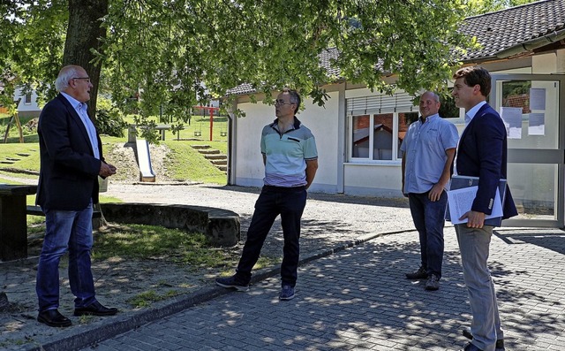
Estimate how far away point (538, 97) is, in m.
11.02
